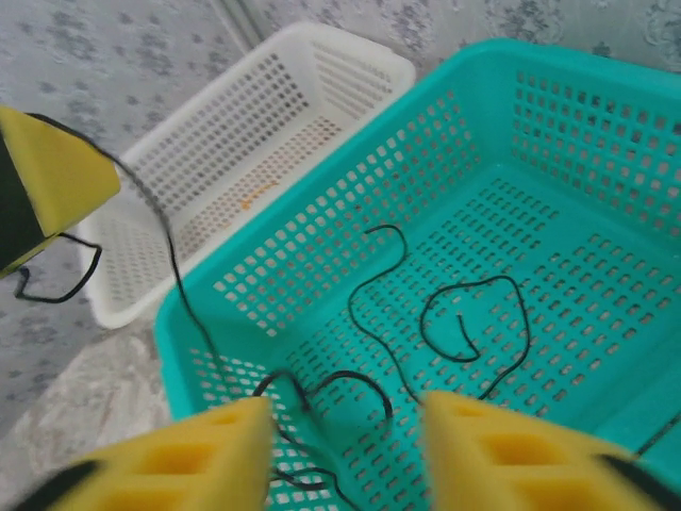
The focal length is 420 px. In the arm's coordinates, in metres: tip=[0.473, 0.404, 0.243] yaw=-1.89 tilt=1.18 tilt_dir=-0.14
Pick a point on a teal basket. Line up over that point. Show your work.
Teal basket: pixel (526, 164)
Spot straight below the gripper: below the image
Offset right in the image ≈ 0.095 m
Offset up in the image ≈ 0.259 m
Image right, in the arm's axes = (cos(yaw), sin(yaw)) = (cos(-1.89), sin(-1.89)) = (-0.314, -0.949)
Image up, in the arm's axes = (-sin(yaw), cos(yaw)) = (0.949, -0.314)
Move = offset right × image right + offset up × image up = 0.095 × (-0.314, -0.949) + 0.259 × (0.949, -0.314) = (0.216, -0.171) m
New position = tip + move = (0.473, 0.404) + (0.216, -0.171) = (0.689, 0.233) m
Distance to move = √(0.216² + (-0.171)²) = 0.275 m
Lined up to begin with (within 0.02 m)? 0.275 ≥ 0.02, so no
